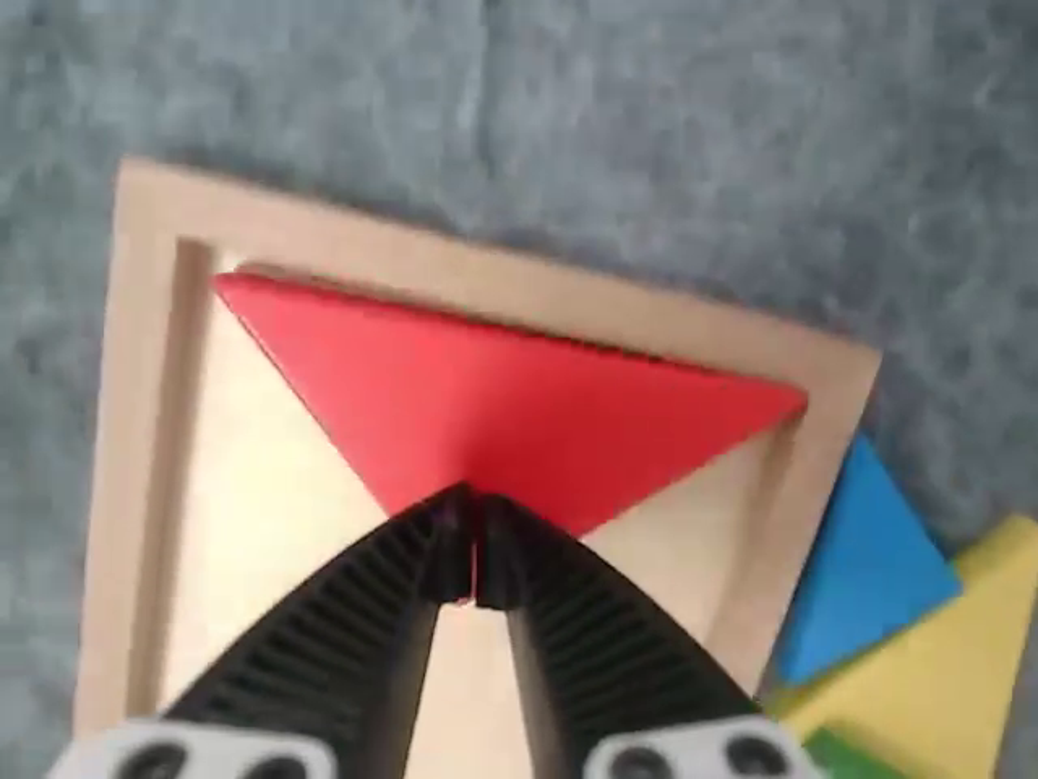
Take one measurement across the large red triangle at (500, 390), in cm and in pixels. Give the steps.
Actual size ≈ 2.7 cm
Endpoints: (479, 489), (514, 326)
Size in the image = √((514 − 479)² + (489 − 326)²) = 167 px
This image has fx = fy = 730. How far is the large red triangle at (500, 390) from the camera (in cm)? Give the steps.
Depth = focal length × actual size ÷ size in the image = 730 × 2.7 ÷ 167 = 11.8 cm
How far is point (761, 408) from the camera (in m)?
0.112
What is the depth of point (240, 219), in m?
0.109
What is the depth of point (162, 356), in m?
0.115
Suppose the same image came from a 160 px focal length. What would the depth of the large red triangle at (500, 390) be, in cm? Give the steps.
Depth = focal length × actual size ÷ size in the image = 160 × 2.7 ÷ 167 = 2.6 cm
